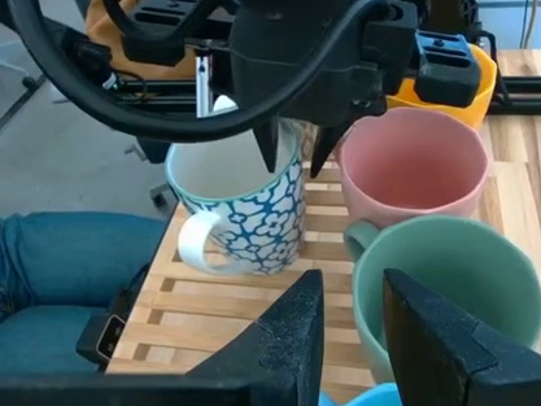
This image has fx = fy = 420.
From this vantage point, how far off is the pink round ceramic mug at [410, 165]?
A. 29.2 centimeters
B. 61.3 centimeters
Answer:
A. 29.2 centimeters
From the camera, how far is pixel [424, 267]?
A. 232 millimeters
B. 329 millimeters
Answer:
A. 232 millimeters
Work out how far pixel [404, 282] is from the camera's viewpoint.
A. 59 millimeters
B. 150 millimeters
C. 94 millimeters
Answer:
C. 94 millimeters
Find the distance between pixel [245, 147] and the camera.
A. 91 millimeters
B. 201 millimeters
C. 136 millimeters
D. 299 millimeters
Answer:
D. 299 millimeters
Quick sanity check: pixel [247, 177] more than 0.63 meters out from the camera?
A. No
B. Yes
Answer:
A. No
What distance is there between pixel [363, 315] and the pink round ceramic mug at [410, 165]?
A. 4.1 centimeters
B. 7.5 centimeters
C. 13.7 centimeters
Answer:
C. 13.7 centimeters
